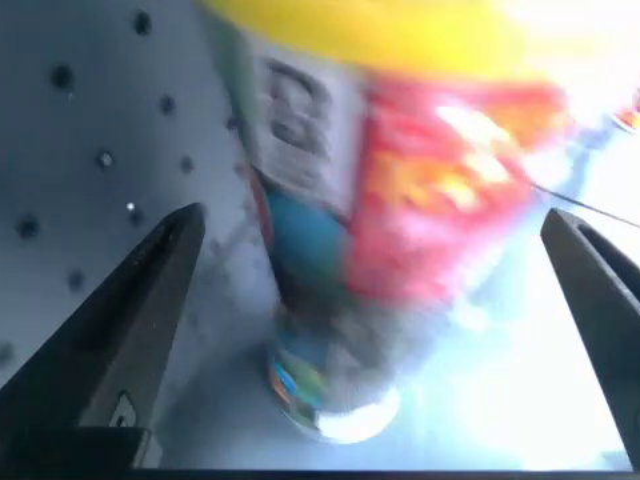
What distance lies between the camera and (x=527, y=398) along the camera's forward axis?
21.7cm

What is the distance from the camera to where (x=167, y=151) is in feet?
0.471

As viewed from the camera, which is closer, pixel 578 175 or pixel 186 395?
pixel 186 395

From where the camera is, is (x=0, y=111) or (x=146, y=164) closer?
(x=0, y=111)

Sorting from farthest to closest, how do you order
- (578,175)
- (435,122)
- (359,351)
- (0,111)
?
(578,175)
(359,351)
(0,111)
(435,122)

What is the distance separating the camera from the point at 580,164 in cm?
32.0

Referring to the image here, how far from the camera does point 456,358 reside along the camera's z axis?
22.8 centimetres

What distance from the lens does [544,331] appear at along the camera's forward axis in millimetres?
239

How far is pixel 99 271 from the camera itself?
0.445ft

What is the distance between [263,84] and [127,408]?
61mm

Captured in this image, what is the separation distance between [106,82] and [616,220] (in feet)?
1.025

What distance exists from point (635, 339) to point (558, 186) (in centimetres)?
25.8

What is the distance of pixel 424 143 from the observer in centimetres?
6.2

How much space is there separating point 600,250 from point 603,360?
0.082 feet

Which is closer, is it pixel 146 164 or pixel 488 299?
pixel 146 164

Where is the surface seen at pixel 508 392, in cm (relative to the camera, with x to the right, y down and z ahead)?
(9.7, 7.8, 21.8)

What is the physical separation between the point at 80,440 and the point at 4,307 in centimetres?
6.9

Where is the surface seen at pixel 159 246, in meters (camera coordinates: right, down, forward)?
(-0.036, 0.001, 0.100)

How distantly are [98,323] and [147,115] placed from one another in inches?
2.86

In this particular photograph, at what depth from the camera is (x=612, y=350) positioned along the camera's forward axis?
3.43 inches

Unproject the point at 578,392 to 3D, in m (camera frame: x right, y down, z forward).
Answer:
(0.134, 0.079, 0.220)

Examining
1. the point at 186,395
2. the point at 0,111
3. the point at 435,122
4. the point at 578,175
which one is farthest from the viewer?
the point at 578,175

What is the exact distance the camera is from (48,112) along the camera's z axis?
0.103 metres
